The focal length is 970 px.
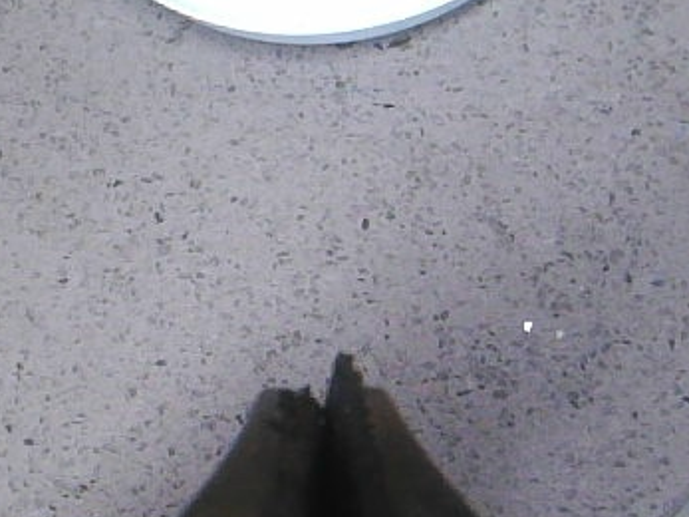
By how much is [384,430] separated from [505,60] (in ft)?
0.681

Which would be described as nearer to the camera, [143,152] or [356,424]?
[356,424]

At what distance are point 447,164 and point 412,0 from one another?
0.173 feet

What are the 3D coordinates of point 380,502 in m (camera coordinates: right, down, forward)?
(0.003, 0.023, 0.093)

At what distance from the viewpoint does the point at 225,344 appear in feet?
0.899

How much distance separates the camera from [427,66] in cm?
29.7

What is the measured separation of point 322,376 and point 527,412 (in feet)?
0.182

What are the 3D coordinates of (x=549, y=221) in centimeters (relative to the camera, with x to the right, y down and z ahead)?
(5.8, -1.0, 27.7)

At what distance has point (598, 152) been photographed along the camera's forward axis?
11.14 inches

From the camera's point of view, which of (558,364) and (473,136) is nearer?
(558,364)

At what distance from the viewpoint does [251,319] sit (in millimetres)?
276

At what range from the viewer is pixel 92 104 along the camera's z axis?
304mm

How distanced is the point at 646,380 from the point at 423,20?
122 mm

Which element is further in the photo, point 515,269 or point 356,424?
point 515,269

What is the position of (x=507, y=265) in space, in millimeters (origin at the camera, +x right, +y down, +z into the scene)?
(46, 2, 274)

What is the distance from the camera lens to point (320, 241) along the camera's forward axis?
0.924 ft

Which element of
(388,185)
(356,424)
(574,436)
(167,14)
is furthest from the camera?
(167,14)

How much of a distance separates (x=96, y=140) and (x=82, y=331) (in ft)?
0.200

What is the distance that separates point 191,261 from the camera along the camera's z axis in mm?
283

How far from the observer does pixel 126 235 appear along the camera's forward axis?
288 mm

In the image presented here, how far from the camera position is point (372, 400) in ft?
0.386

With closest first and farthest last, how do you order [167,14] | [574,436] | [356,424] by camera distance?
1. [356,424]
2. [574,436]
3. [167,14]

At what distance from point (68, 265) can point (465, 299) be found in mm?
117
